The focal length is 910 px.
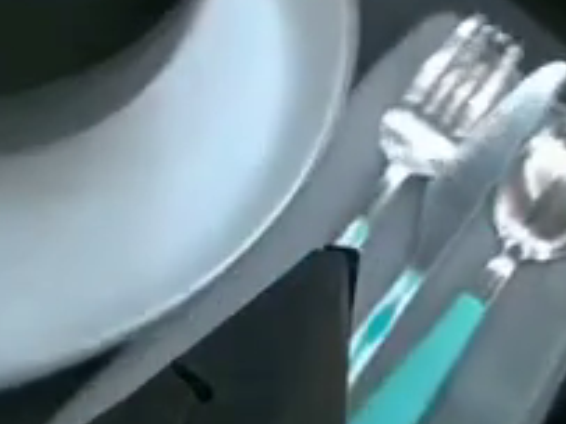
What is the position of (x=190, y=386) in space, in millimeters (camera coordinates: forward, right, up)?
(73, -7, -13)

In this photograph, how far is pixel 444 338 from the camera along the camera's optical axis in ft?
0.948

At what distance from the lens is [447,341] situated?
289 millimetres

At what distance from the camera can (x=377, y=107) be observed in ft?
1.071

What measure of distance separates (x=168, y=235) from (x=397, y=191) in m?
0.078

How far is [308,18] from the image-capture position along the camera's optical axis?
342mm

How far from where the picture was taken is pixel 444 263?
30.0 centimetres

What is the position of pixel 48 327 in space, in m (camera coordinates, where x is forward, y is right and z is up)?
(0.289, -0.069, -0.034)

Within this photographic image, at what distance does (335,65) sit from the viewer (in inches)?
13.08

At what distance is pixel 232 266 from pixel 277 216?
0.075 feet

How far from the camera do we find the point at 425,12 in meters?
0.355

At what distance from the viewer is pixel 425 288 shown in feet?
0.971

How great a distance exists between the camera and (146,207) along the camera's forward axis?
308 mm

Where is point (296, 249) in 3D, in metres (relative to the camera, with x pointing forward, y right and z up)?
(0.304, 0.006, -0.012)

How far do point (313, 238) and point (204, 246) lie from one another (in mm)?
35

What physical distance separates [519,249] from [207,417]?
25.1cm

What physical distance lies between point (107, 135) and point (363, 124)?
0.289 ft
